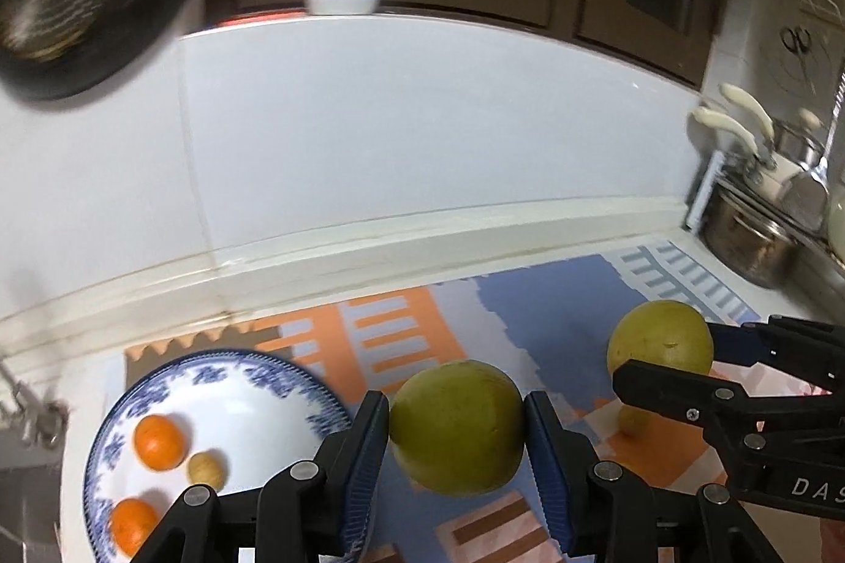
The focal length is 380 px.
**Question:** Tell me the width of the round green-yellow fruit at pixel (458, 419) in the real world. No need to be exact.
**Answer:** 0.04 m.

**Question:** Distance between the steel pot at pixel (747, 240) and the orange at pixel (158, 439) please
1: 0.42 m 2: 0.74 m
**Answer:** 2

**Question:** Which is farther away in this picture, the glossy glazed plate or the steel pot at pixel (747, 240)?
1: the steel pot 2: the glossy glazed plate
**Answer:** 1

